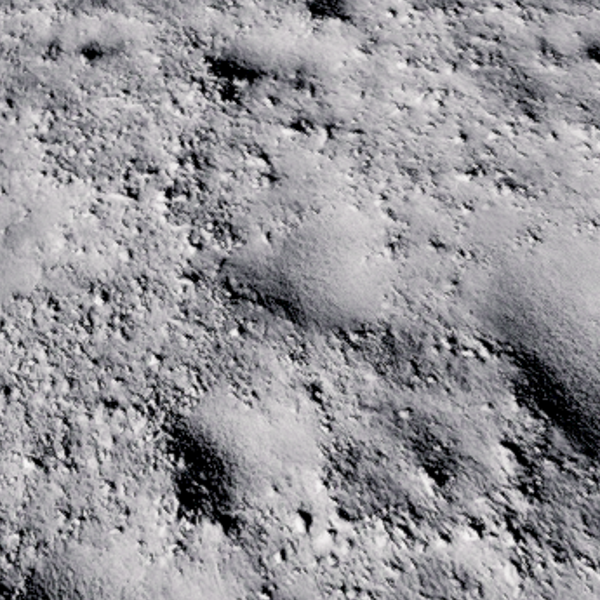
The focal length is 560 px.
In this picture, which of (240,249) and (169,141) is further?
(169,141)

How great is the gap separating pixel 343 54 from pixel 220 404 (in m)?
3.07

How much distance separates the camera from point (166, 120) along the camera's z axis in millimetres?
4554

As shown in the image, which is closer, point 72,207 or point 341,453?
point 341,453

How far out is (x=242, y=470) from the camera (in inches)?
113

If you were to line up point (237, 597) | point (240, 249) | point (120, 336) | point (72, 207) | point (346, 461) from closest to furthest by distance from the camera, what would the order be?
point (237, 597), point (346, 461), point (120, 336), point (240, 249), point (72, 207)

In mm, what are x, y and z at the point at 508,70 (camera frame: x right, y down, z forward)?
(1548, -1657, 4363)

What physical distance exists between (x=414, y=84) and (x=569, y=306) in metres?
2.15

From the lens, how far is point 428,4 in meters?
4.95

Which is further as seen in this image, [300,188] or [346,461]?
[300,188]

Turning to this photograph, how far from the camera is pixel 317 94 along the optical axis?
4.48 m

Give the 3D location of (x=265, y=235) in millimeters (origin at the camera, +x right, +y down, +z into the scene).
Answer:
(-227, -397, 3773)

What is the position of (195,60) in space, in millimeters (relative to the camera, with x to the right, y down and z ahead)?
(-856, -1931, 4934)

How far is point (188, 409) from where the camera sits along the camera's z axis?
3.12m

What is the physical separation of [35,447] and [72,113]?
2.85 m

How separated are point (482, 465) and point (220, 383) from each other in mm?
1511

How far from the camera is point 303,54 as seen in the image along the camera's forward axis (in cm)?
478

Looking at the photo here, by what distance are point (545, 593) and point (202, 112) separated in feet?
13.1

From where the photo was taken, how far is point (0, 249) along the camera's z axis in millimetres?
4028

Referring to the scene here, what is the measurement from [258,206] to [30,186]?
70.3 inches

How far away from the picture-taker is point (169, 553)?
2673mm

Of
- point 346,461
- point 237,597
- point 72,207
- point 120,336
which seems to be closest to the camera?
point 237,597

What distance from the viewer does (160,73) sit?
4.89 metres
